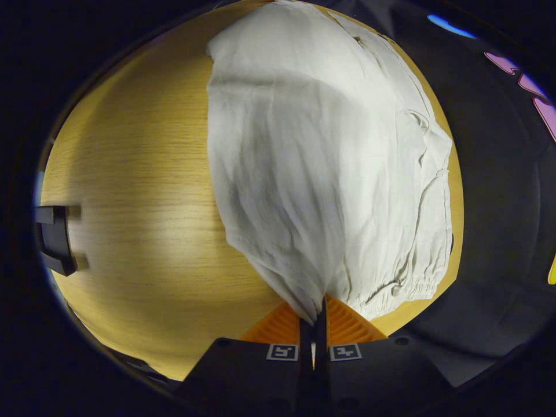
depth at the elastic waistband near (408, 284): 175 millimetres
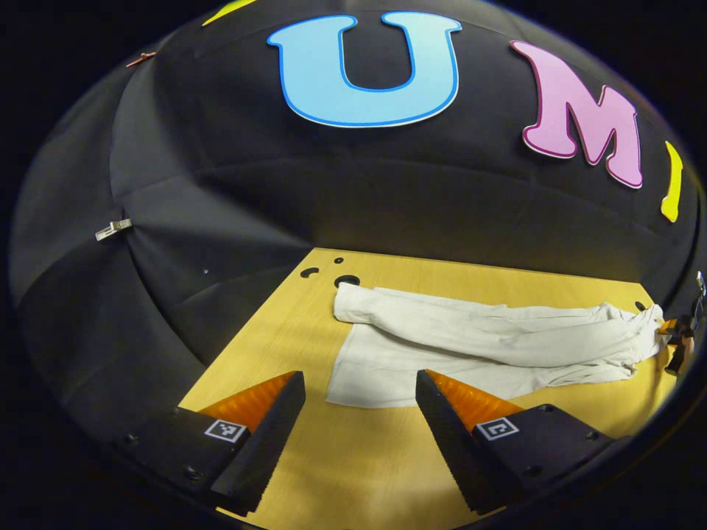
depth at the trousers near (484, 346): 301 millimetres
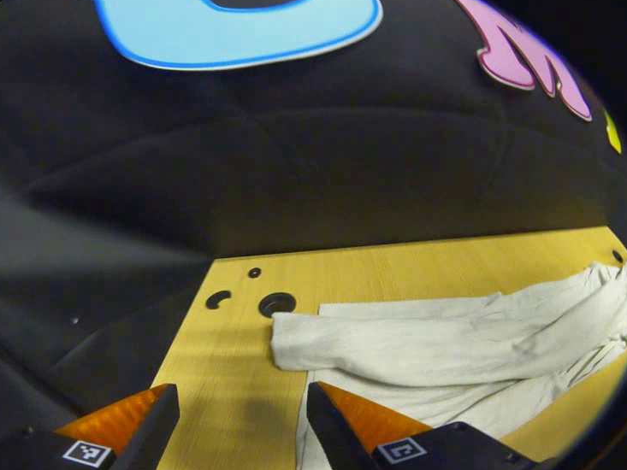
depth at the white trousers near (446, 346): 270 millimetres
